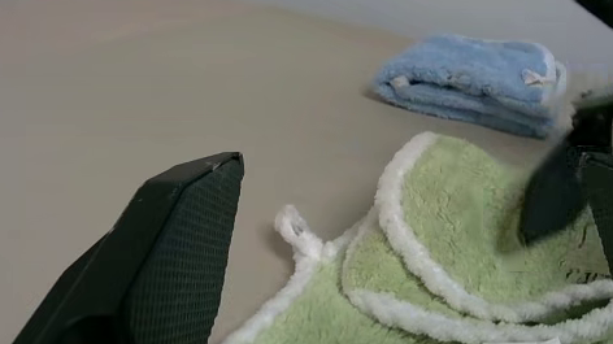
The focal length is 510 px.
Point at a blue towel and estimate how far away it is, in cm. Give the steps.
Location: (469, 79)
Endpoints: (391, 58), (558, 96)
Size in pixels = √((558 - 391)² + (96 - 58)²) = 171 px
Real size ≈ 12.6 cm
Distance from the camera = focal length · real size / size in pixels = 510 · 12.6 / 171 = 37.6 cm
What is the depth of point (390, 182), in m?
0.20
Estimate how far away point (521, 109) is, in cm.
36.4
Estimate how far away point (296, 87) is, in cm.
40.3
